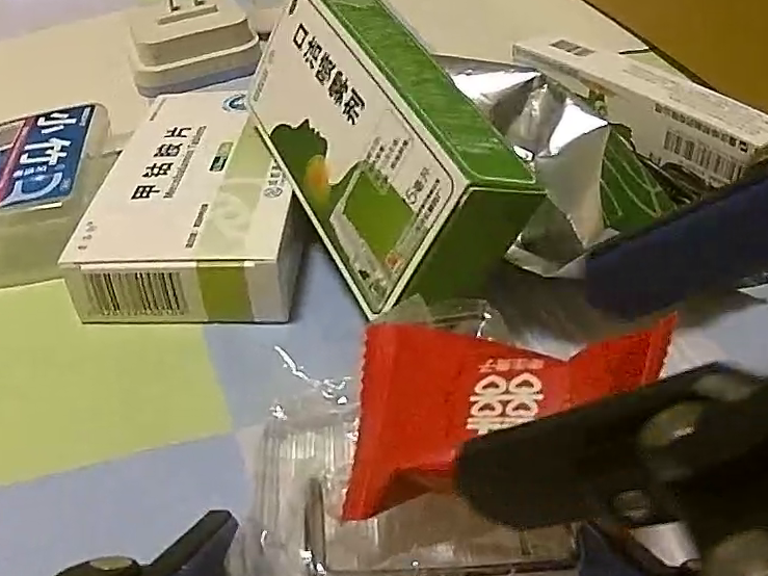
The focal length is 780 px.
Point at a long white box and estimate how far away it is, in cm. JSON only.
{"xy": [659, 104], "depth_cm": 27.0}
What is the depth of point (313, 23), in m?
0.23
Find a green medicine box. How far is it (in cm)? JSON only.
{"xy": [389, 146], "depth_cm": 20.4}
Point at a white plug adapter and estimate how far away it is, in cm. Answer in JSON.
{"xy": [191, 31], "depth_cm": 33.2}
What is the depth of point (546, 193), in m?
0.22
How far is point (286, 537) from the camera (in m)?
0.16
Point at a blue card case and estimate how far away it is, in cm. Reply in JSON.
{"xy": [30, 187], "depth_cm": 24.2}
